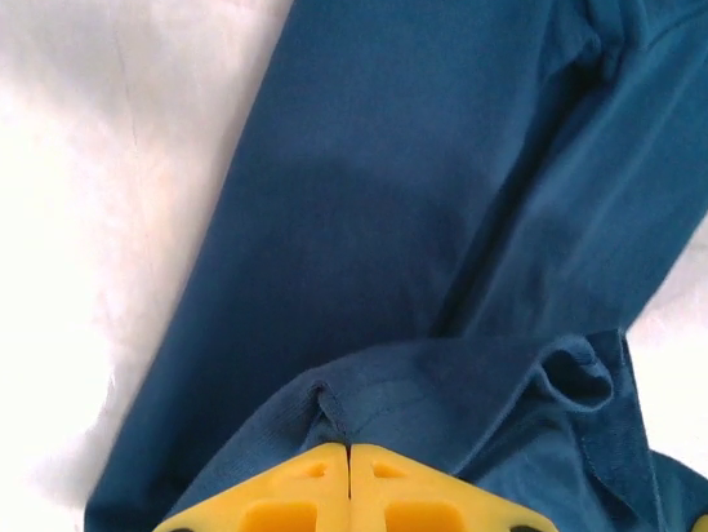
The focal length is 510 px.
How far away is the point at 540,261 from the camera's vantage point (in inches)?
7.60

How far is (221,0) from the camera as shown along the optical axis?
13.0 cm

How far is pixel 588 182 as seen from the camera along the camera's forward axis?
0.612ft

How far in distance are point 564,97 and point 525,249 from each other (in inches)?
2.12

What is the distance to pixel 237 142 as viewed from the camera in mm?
144

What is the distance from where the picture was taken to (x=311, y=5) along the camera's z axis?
138 mm

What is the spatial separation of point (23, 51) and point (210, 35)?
43 mm

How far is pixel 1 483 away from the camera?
146 millimetres

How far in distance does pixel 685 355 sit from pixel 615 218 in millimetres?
151

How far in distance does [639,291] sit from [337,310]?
0.147 metres

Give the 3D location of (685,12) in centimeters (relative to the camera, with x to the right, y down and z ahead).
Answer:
(11.0, -8.4, 17.1)

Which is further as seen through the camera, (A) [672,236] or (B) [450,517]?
(A) [672,236]

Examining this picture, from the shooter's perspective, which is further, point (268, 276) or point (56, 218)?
point (268, 276)

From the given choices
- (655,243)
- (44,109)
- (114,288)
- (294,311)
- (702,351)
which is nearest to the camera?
(44,109)

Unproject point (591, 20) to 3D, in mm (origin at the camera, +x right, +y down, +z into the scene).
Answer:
(76, -79, 165)

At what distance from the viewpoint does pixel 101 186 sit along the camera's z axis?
13.2 cm

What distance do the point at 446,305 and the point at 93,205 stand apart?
0.120 metres

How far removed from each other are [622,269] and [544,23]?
4.35 inches

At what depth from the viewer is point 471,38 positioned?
0.156 m

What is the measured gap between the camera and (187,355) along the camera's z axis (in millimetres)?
155

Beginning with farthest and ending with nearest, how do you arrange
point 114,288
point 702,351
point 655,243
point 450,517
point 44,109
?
point 702,351, point 655,243, point 114,288, point 44,109, point 450,517

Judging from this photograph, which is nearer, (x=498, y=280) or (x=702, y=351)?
(x=498, y=280)

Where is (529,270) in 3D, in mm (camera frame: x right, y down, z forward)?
(66, 2, 192)
